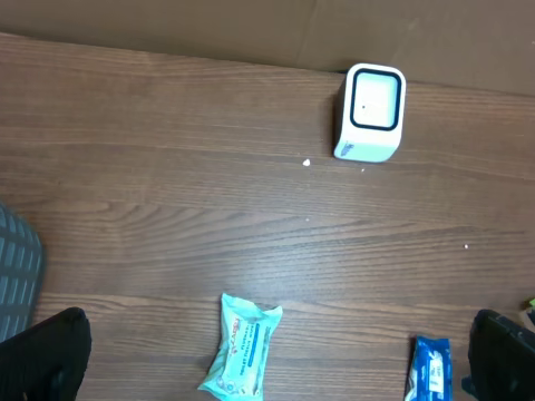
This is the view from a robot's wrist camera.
How far is the pale green wipes pack displaced vertically from the end effector's aim, in the end effector frame? Answer in a sentence. Answer: In the end effector frame, the vertical misalignment between the approach axis and the pale green wipes pack is 0.300 m down.
From the jaws, how far left or right is the pale green wipes pack? Answer in a sentence. Answer: With respect to the gripper tips, the lateral displacement of the pale green wipes pack is 0.048 m left.
